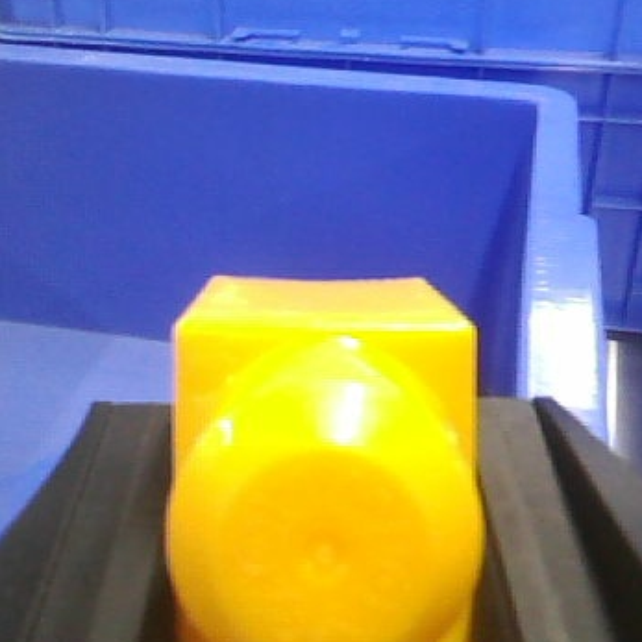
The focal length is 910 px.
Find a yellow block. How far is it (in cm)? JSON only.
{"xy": [322, 446], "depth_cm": 7.8}
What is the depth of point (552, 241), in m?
0.304
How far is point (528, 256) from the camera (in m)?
0.297
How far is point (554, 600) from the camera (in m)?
0.080
